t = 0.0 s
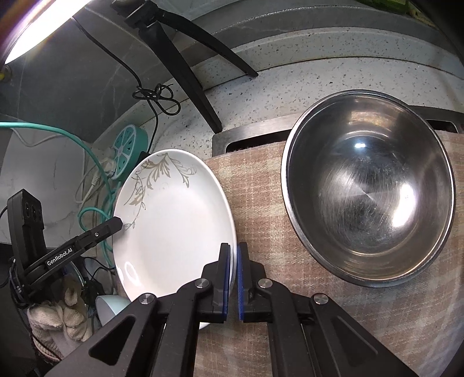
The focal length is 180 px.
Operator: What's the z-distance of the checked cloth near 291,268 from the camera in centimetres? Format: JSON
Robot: {"answer_cm": 12.9}
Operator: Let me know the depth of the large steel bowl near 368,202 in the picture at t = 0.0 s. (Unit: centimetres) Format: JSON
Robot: {"answer_cm": 10.2}
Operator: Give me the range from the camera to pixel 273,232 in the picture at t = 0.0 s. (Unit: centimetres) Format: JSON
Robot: {"answer_cm": 14.1}
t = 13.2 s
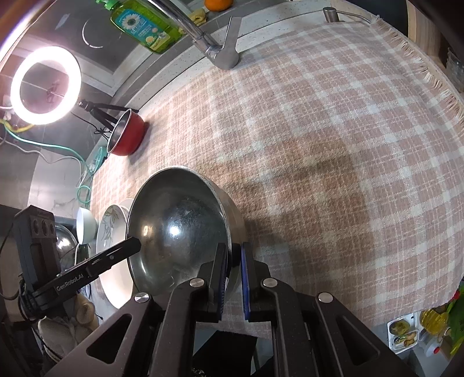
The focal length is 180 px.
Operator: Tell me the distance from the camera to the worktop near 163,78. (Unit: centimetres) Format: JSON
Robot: {"answer_cm": 39.9}
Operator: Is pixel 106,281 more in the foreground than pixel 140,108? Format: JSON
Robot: {"answer": true}
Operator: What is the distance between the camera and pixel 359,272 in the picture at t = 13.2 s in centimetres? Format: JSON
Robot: {"answer_cm": 12.7}
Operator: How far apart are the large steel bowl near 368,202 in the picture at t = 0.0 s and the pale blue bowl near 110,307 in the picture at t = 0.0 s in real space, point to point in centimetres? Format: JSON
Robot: {"answer_cm": 27.3}
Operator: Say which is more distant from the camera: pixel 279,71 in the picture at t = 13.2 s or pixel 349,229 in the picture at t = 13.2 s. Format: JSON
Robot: {"answer": "pixel 279,71 in the picture at t = 13.2 s"}
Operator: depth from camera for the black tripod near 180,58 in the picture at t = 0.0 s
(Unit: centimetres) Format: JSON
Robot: {"answer_cm": 13.1}
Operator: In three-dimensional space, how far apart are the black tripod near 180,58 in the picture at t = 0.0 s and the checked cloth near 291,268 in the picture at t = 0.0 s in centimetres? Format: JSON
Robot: {"answer_cm": 21.9}
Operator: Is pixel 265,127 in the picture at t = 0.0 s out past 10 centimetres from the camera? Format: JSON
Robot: {"answer": true}
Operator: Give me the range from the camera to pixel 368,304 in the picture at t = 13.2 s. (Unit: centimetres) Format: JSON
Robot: {"answer_cm": 11.4}
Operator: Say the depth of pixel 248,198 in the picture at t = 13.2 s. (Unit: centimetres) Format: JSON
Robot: {"answer_cm": 19.6}
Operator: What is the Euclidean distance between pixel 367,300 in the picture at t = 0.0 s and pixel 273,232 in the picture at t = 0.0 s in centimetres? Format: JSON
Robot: {"answer_cm": 10.1}
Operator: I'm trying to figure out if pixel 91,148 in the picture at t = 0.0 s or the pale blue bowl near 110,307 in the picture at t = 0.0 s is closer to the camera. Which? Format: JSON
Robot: {"answer": "pale blue bowl near 110,307 in the picture at t = 0.0 s"}
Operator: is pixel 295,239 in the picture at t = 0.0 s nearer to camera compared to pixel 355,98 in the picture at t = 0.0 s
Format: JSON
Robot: {"answer": false}
